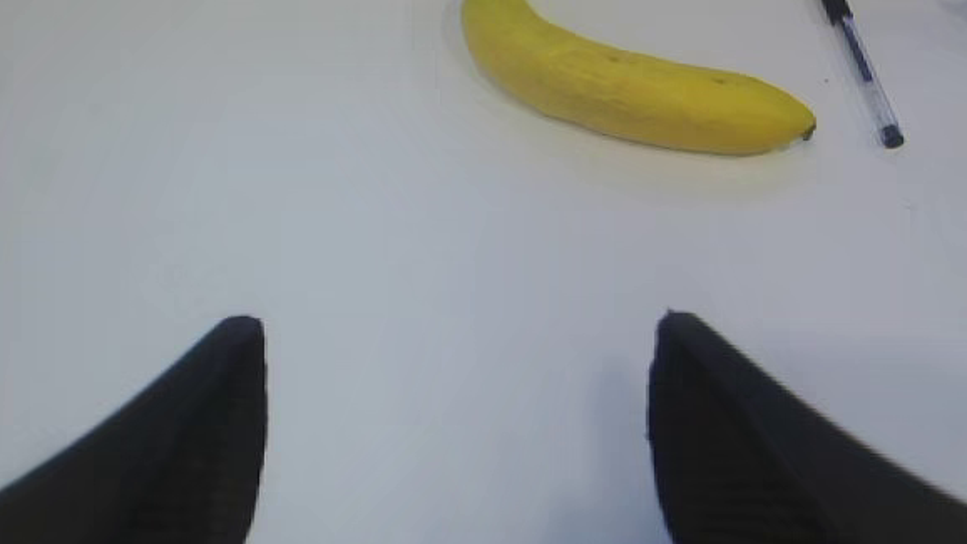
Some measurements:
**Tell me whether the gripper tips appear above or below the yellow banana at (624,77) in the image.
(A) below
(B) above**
A

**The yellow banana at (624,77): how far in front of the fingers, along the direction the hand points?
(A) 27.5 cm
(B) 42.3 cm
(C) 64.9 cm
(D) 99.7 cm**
A

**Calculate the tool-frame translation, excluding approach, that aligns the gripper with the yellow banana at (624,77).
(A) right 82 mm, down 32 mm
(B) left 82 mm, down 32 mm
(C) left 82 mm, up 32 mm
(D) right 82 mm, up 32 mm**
A

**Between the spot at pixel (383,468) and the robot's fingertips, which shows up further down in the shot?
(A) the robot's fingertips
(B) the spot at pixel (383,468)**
B

